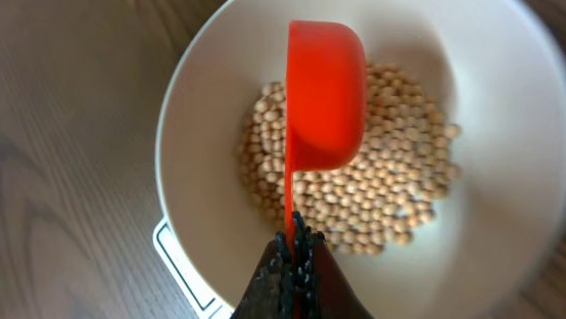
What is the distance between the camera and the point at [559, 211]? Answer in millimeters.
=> About 102 millimeters from the camera.
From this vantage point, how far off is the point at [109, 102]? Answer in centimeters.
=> 31.4 centimeters from the camera.
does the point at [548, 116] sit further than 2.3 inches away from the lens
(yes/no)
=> Yes.
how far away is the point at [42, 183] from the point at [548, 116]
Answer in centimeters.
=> Close to 39.5 centimeters.
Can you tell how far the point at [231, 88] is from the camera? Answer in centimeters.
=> Approximately 18.8 centimeters.
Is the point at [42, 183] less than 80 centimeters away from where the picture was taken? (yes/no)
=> Yes.
